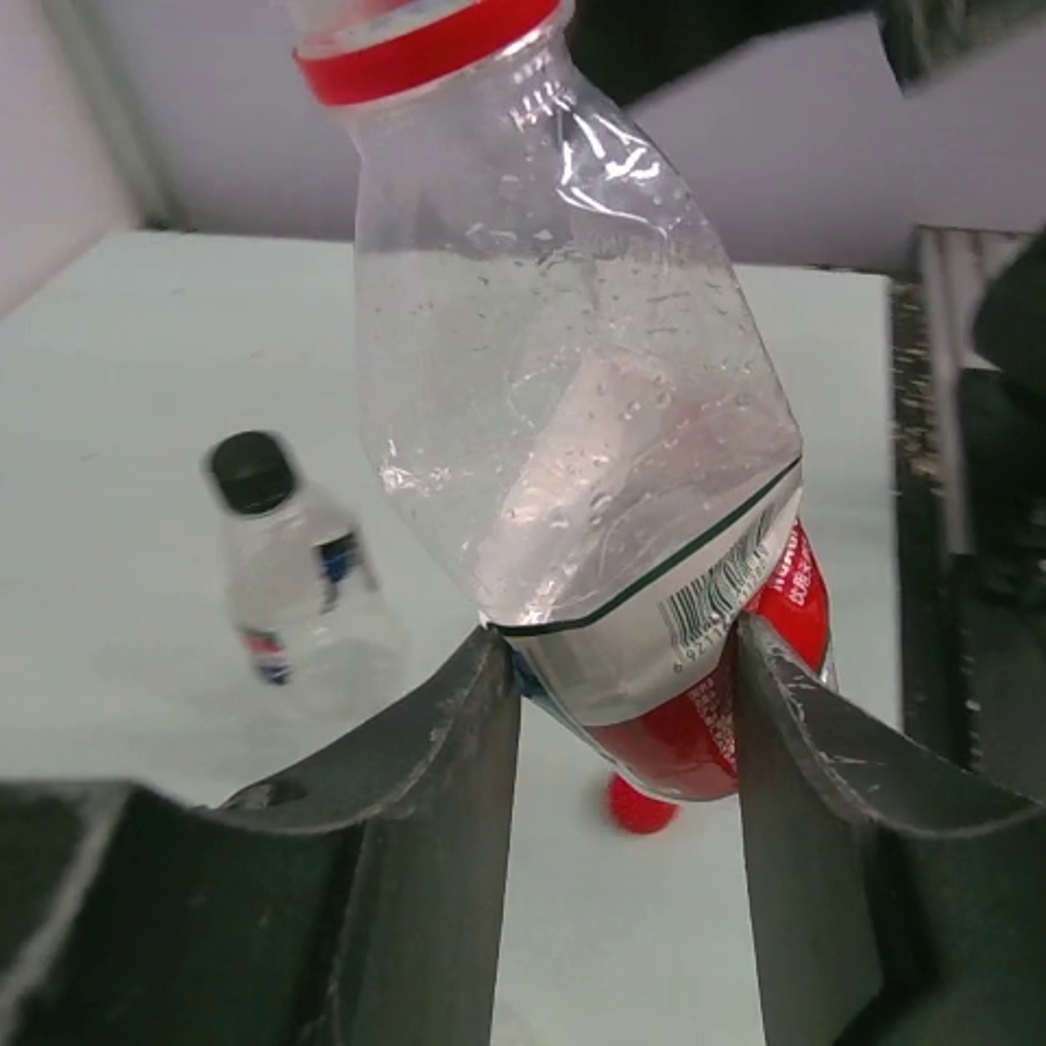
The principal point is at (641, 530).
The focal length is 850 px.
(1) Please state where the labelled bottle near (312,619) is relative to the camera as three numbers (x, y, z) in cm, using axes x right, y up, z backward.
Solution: (-13.5, -3.7, -34.9)
